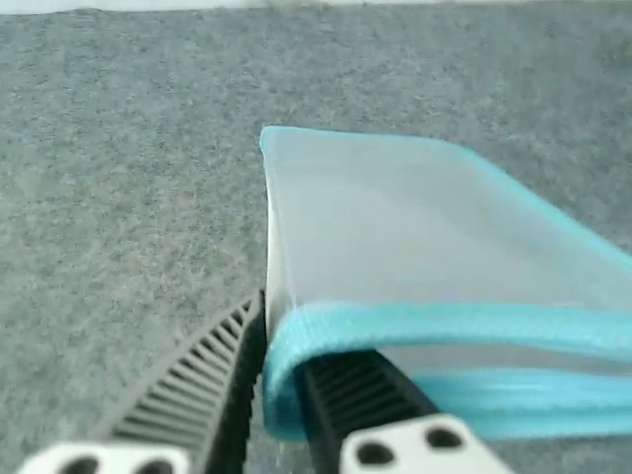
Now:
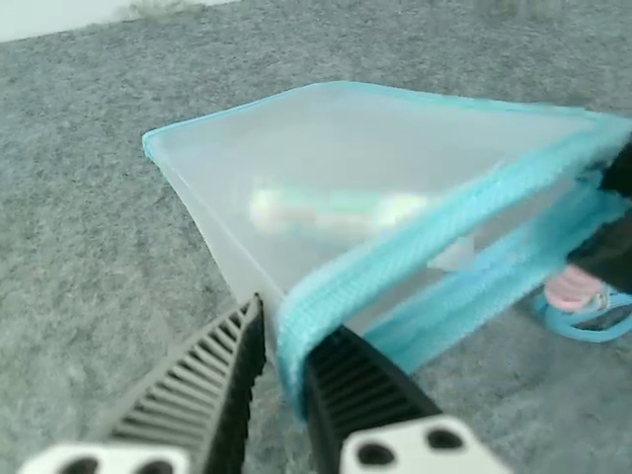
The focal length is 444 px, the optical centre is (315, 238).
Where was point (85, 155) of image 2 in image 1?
[203, 134]
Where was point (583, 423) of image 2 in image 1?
out of view
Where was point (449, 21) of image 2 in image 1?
[567, 58]
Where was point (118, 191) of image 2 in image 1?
[231, 174]
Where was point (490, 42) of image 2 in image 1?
[606, 87]
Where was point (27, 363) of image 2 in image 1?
[137, 318]
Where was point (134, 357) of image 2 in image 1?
hidden
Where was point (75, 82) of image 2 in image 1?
[200, 62]
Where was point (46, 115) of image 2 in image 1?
[172, 89]
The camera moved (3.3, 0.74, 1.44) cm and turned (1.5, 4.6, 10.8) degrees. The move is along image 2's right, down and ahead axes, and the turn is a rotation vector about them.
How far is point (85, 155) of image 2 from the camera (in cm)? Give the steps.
Match in image 1: (203, 134)
Lens distortion: small
Without the rotation = (203, 134) rotated by (-1.5, -4.6, -10.8) degrees = (148, 170)
Parallax in x = 148 - 85 = 63 px
Pixels from centre = 148 - 315 = -167 px
Depth = (focal length * move right - pixels from centre * move ahead) / parallax = (444 * 3.3 - (-167) * 1.44) / 63 = (1465.2 - (-240.48)) / 63 = 1705.68 / 63 = 27.1 cm
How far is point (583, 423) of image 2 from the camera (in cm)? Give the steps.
Match in image 1: out of view, so can't triangulate
Depth by eye ≈ 18.7 cm
